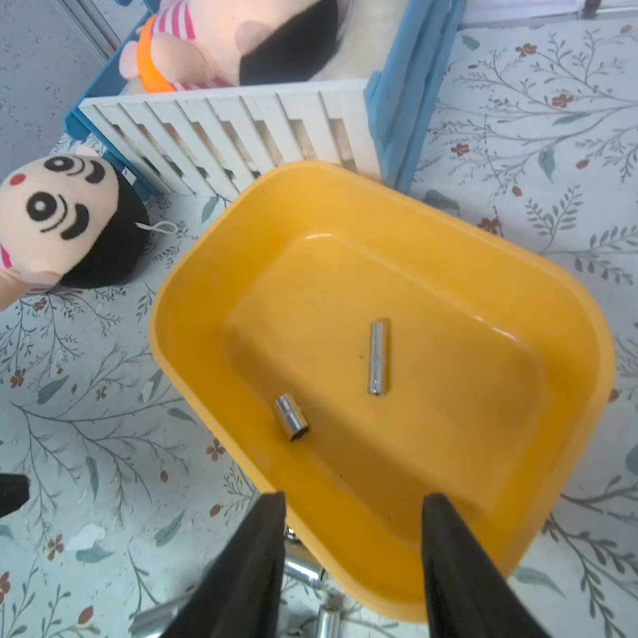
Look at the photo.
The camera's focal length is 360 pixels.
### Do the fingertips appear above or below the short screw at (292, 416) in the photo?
below

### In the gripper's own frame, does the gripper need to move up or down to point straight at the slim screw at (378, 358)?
down

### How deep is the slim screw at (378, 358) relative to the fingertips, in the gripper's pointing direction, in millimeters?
137

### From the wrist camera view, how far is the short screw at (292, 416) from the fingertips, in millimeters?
142

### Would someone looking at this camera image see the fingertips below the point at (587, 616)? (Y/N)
N

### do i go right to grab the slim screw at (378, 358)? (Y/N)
Y

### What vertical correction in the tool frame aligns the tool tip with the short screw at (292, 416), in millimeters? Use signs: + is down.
71

